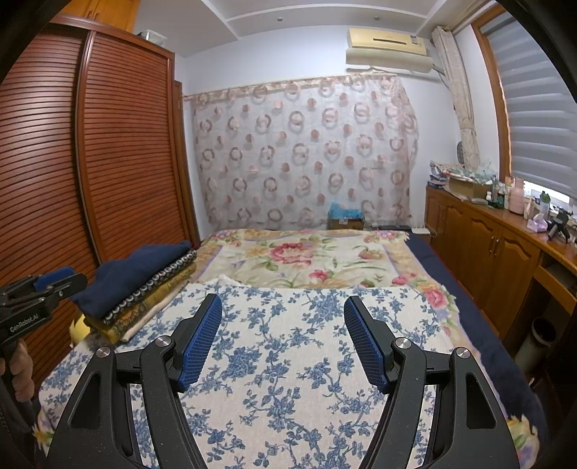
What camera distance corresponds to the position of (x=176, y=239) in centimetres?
130.4

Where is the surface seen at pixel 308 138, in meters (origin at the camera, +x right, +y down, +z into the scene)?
(0.242, -0.944, 1.934)

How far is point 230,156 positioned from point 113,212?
1.505 m

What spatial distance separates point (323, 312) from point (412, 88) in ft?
7.537

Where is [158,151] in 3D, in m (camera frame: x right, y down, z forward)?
(-0.729, -0.512, 1.087)

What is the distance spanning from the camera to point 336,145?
191.2 cm

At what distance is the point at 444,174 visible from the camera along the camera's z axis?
4.742ft

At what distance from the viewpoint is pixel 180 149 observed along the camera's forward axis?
1287mm

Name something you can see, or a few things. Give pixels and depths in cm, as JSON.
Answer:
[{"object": "flowered blanket", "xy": [307, 256], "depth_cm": 122.2}]

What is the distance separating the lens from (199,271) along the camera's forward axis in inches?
42.27

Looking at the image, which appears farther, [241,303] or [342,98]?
[342,98]

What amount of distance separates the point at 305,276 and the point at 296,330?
67.3 cm

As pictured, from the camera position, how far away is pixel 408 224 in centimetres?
198.9

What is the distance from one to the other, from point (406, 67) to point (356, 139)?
0.989 m

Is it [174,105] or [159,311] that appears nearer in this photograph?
[159,311]

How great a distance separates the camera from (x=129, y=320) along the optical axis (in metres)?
0.337

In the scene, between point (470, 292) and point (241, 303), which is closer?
point (241, 303)

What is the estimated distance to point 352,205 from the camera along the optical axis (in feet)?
6.791
